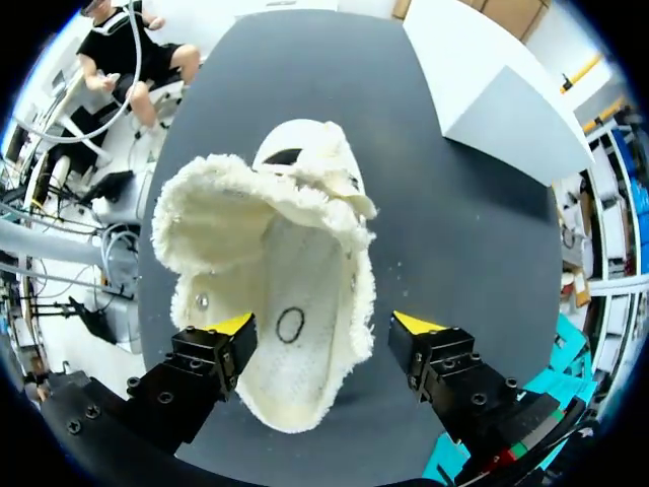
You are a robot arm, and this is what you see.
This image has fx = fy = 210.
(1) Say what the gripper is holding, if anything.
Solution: The gripper is open and isn't holding anything.
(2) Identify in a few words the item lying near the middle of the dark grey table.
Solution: A fluffy cream shoe
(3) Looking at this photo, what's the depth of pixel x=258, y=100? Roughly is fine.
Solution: roughly 21 cm
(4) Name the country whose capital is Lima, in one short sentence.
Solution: Lima is the capital of Peru.
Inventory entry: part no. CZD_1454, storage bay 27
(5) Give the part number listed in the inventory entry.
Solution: CZD_1454
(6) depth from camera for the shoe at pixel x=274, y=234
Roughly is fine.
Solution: roughly 18 cm
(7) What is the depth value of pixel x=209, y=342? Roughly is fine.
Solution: roughly 7 cm
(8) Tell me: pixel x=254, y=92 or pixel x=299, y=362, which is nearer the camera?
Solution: pixel x=299, y=362
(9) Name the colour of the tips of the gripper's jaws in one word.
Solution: Yellow
